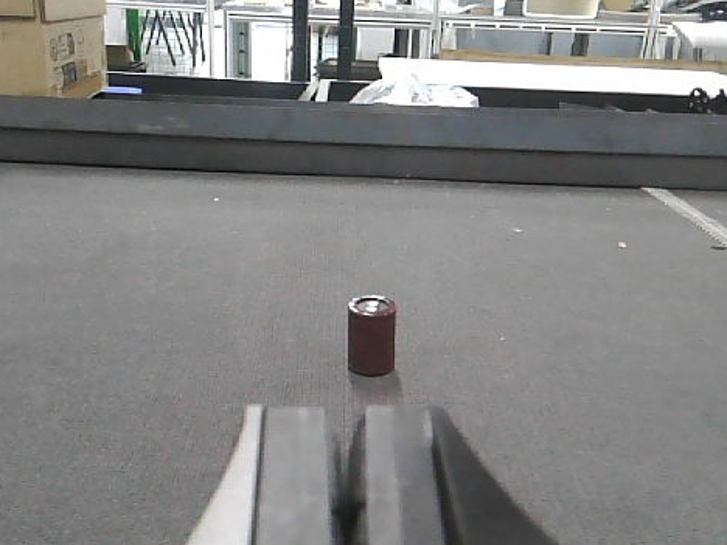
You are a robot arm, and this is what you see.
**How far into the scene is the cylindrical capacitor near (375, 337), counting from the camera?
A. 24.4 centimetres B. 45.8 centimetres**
B

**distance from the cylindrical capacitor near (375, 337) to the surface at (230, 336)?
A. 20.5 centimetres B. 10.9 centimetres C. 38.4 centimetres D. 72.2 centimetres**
B

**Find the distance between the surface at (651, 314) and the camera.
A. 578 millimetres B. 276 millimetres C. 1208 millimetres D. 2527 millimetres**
A

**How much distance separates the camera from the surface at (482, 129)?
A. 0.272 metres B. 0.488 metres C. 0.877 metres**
C

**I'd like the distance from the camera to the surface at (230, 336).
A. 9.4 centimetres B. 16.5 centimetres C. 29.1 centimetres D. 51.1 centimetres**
D

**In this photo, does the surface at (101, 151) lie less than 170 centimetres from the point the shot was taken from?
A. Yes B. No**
A

